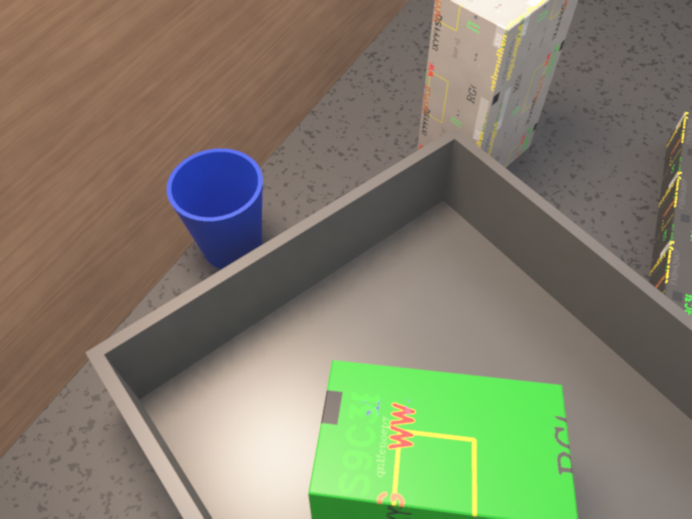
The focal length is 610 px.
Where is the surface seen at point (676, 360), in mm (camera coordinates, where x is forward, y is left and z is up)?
(390, -210, -64)

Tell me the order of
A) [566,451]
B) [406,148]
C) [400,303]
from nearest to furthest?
[566,451]
[400,303]
[406,148]

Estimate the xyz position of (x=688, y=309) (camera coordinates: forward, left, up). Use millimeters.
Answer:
(416, -232, -34)

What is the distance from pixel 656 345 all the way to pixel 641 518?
10.7 cm

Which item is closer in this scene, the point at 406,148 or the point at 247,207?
the point at 247,207

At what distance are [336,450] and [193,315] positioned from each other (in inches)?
5.54

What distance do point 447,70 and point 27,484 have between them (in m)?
0.398

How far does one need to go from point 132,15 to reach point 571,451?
48.0 centimetres

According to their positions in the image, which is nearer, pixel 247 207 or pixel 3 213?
pixel 247 207

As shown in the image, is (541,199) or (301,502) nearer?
(301,502)

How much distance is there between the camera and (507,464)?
30.2 centimetres

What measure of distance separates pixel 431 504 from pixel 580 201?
32.4 cm

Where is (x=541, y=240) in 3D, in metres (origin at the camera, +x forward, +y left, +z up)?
(0.437, -0.139, 0.014)

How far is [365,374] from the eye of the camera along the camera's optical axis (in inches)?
13.31

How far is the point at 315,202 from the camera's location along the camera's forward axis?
1.712ft

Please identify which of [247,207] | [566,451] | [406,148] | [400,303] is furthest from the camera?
[406,148]

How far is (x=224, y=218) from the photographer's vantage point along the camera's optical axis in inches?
16.39

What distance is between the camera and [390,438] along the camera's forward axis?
1.024ft

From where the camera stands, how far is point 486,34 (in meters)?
0.396

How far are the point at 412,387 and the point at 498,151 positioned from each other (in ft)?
0.812

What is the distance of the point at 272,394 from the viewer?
16.63 inches

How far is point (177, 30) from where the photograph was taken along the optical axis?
57.4 cm

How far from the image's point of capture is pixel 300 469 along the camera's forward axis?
394 millimetres
